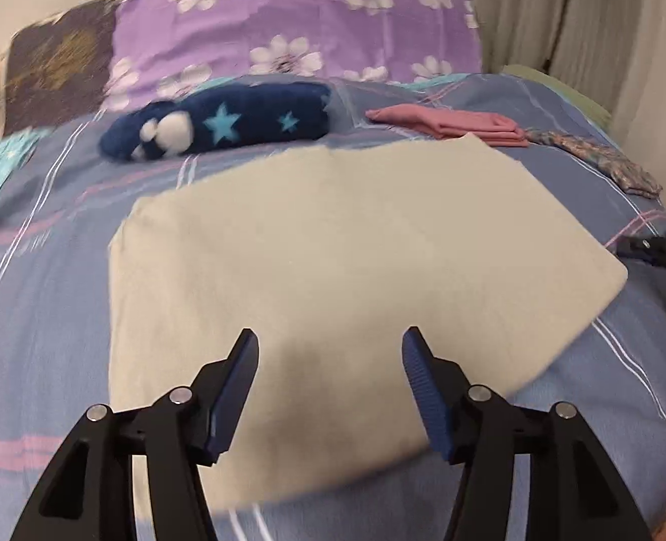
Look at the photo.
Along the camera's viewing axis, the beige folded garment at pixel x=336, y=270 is 22.2 cm out.
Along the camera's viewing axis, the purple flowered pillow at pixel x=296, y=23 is 79.0 cm out.
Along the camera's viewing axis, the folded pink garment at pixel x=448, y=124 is 40.3 cm out.
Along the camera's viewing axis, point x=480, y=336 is 18.7 cm out.
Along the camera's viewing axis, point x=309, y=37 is 82.2 cm out.
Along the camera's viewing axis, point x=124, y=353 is 15.9 cm out.
